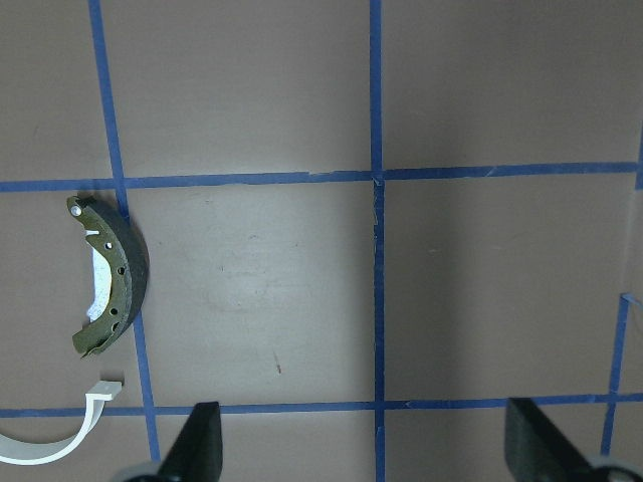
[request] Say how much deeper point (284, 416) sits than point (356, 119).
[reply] Approximately 7.2 cm.
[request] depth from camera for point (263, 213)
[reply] Approximately 44.0 cm.
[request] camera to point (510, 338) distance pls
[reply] Approximately 46.8 cm.
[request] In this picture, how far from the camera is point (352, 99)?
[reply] Approximately 41.5 cm.
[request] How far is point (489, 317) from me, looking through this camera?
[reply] Approximately 46.3 cm.
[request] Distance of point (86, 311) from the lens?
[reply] Approximately 45.9 cm.
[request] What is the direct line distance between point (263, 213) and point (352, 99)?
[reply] Approximately 13.1 cm.
